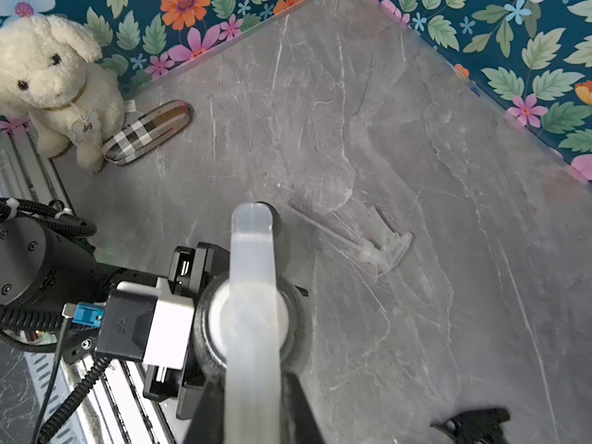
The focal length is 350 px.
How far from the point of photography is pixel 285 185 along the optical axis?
59.0 centimetres

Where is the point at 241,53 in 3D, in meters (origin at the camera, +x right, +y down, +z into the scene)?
(-0.111, -0.317, 0.683)

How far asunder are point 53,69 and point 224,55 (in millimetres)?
340

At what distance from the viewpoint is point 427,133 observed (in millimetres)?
649

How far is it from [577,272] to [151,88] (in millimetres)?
741

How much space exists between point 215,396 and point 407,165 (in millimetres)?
585

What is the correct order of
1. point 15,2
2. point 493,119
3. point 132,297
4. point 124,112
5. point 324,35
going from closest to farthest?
point 132,297 < point 15,2 < point 124,112 < point 493,119 < point 324,35

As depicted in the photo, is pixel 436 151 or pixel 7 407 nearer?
pixel 7 407

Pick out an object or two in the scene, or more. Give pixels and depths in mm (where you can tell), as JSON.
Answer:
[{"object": "black nozzle", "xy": [480, 438], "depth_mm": 482}, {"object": "clear nozzle", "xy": [380, 254]}]

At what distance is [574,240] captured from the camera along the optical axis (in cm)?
60.1

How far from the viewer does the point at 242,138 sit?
2.016 ft

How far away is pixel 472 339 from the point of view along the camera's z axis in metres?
0.534

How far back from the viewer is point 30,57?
1.300 feet

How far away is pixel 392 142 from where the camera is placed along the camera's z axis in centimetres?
63.7

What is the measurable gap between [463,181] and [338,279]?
0.259 meters

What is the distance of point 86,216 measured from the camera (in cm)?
53.7

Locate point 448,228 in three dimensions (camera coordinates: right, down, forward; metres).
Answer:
(0.226, 0.006, 0.588)

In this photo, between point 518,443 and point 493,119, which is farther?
point 493,119
